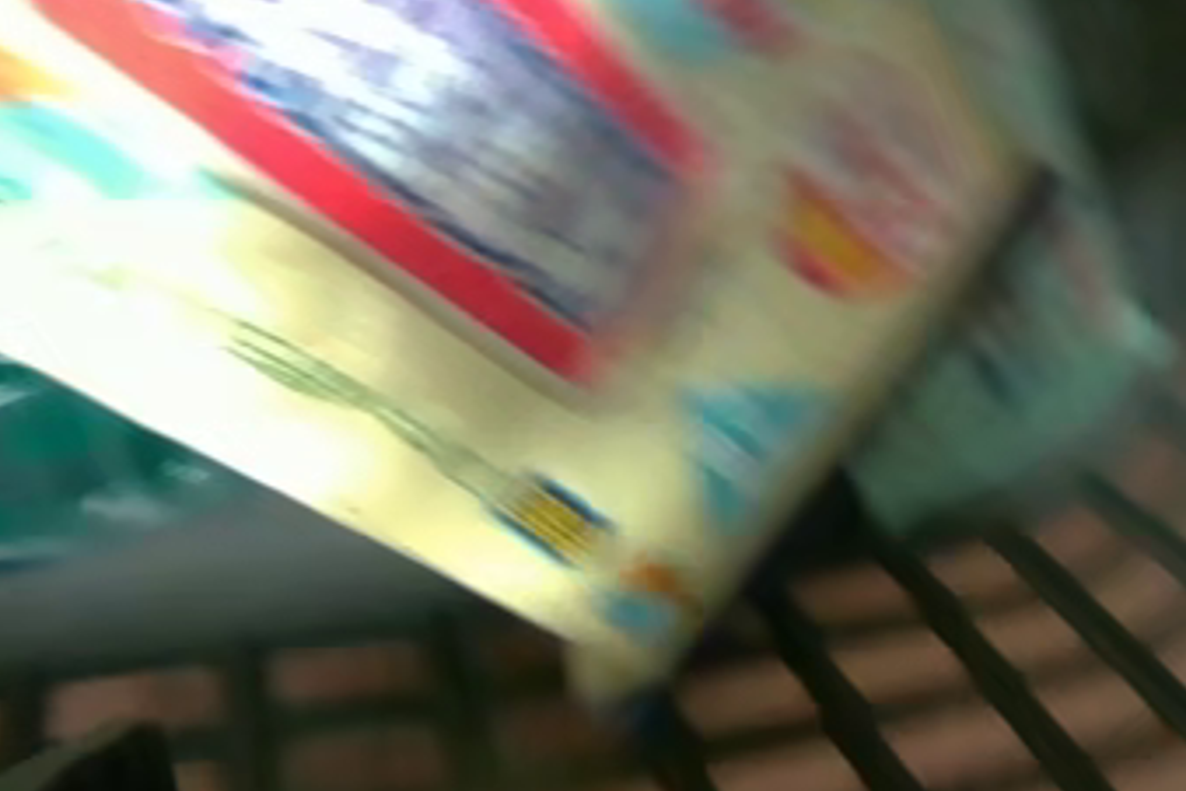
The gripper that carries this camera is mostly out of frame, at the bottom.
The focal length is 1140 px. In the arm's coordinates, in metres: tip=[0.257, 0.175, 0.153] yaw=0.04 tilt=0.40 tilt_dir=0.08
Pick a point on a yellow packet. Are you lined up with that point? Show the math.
Yellow packet: at (393, 141)
Spot straight below the gripper: (502, 429)
Error right in the image ≈ -0.010 m
Error up in the image ≈ 0.039 m
Image right, in the arm's axes = (cos(yaw), sin(yaw)) = (cos(0.04), sin(0.04)) = (0.999, 0.040)
Image up, in the arm's axes = (-sin(yaw), cos(yaw)) = (-0.040, 0.999)
Move = error right × image right + error up × image up = -0.010 × (0.999, 0.040) + 0.039 × (-0.040, 0.999) = (-0.012, 0.039) m
Target = tip + move = (0.257, 0.175) + (-0.012, 0.039) = (0.245, 0.214) m
Length of the move = √((-0.012)² + 0.039²) = 0.041 m
Lined up (within 0.02 m)? 0.041 ≥ 0.02, so no
